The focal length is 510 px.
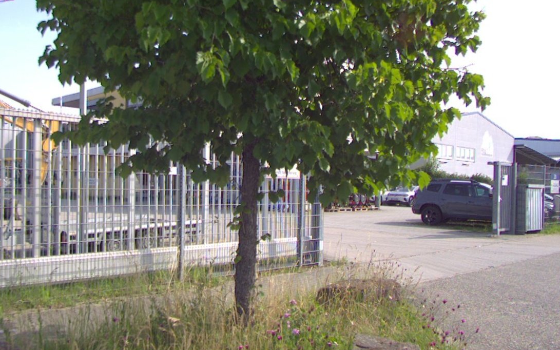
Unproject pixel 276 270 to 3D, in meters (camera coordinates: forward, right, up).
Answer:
(8.01, -0.08, -1.44)

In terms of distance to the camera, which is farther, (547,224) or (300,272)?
(547,224)

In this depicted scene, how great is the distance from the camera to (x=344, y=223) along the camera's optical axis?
1864 centimetres

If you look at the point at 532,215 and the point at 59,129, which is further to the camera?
the point at 532,215

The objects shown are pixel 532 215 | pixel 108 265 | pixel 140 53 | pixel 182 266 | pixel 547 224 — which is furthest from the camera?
pixel 547 224

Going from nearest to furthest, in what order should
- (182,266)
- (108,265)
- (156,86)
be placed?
(156,86) → (108,265) → (182,266)

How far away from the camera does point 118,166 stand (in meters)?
3.12

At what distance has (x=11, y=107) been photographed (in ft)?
17.8

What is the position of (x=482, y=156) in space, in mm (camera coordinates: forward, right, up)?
(56829, 20547, 1820)

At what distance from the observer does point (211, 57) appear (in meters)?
2.54

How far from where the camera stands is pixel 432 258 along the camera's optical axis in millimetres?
10473

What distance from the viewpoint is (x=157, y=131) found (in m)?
2.94

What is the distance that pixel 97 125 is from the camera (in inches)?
115

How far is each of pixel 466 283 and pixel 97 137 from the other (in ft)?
22.0

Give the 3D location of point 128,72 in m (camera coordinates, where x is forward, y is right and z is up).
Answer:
(2.73, -0.83, 0.55)

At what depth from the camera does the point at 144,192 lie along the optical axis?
6.73 metres

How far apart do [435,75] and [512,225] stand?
46.8 ft

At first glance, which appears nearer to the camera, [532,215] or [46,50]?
[46,50]

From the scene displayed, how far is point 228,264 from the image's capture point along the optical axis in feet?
27.9

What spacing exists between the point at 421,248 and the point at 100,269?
25.8ft

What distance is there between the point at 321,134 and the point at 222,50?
709 millimetres

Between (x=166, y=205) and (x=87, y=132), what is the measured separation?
162 inches

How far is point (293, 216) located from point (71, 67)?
612 cm
